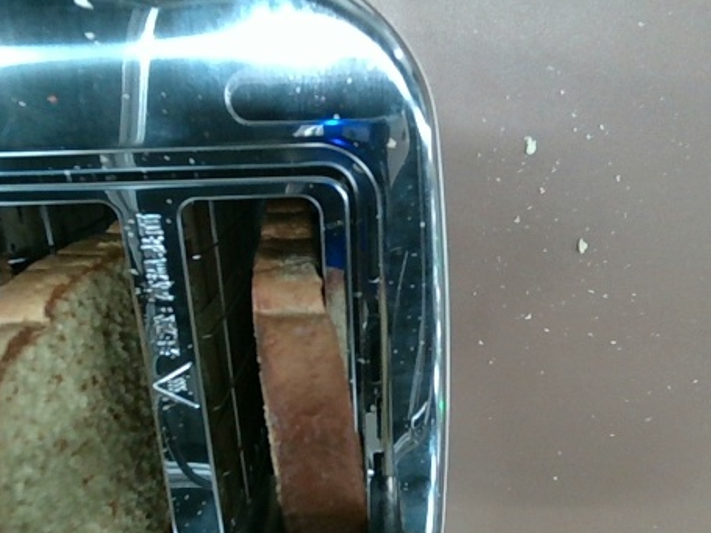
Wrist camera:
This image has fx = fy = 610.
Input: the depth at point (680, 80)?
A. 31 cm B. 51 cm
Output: A
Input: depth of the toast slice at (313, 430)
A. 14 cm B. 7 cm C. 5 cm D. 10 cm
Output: A
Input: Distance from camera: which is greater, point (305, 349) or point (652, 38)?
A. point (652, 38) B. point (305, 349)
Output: A
